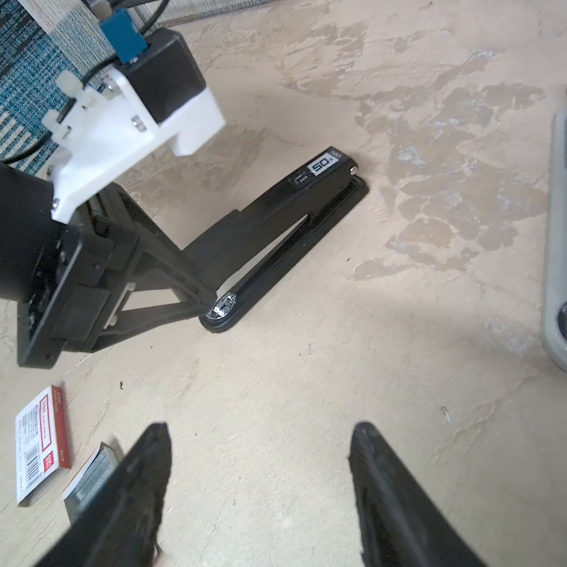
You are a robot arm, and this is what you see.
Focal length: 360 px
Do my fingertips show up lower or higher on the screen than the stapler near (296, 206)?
Lower
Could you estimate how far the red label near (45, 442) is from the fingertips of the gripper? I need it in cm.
~25.8 cm
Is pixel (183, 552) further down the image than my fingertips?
Yes
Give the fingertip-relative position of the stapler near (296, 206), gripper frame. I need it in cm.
Right 2.7 cm, up 0.1 cm and forward 16.2 cm
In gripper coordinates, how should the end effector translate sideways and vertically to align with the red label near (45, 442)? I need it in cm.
Left 16.1 cm and down 16.2 cm
